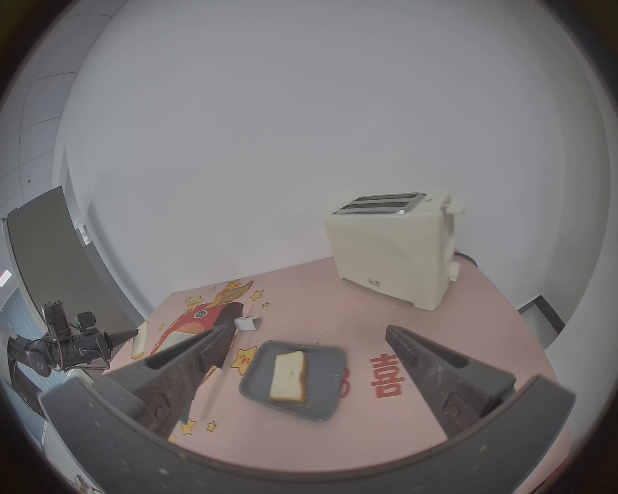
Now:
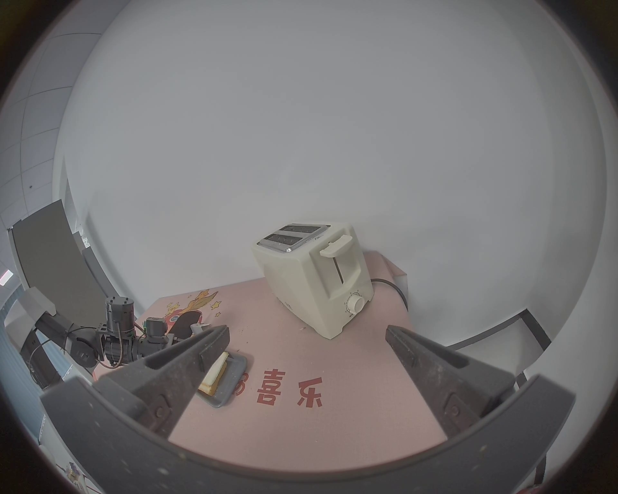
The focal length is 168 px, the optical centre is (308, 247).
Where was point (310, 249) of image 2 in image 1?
[440, 206]
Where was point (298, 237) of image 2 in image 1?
[401, 202]
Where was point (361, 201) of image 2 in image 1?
[423, 179]
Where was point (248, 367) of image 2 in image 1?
[346, 360]
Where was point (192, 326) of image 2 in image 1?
[236, 321]
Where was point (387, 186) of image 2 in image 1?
[446, 167]
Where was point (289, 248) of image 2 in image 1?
[401, 210]
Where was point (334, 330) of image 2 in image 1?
[437, 299]
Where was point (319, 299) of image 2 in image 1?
[439, 262]
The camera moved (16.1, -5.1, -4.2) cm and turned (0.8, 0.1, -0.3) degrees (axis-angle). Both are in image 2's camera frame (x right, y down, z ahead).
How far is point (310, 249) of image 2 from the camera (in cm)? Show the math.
In image 1: (440, 206)
Lens distortion: too large to triangulate
Depth ≈ 22.0 cm
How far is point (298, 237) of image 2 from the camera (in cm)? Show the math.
In image 1: (401, 202)
Lens distortion: too large to triangulate
Depth ≈ 28.4 cm
